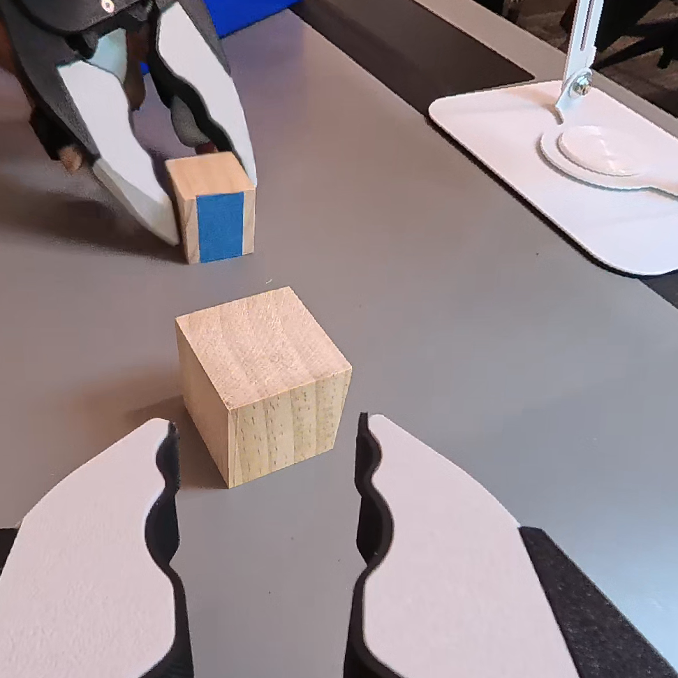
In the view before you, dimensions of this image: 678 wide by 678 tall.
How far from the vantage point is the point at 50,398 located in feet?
0.785

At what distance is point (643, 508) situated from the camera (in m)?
0.247

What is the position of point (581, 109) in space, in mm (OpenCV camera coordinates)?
(180, -164, 519)

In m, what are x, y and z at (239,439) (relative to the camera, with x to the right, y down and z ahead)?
(-0.038, 0.040, 0.202)

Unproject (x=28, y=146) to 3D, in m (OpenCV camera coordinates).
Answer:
(-0.211, -0.121, 0.389)

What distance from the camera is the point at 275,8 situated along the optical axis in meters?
0.602

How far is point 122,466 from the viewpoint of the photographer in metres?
0.100

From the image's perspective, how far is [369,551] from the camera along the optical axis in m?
0.103

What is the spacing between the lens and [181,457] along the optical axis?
8.97 inches

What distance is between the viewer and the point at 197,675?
0.165 meters

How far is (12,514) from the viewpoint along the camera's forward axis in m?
0.195

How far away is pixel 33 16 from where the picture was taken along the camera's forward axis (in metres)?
0.275
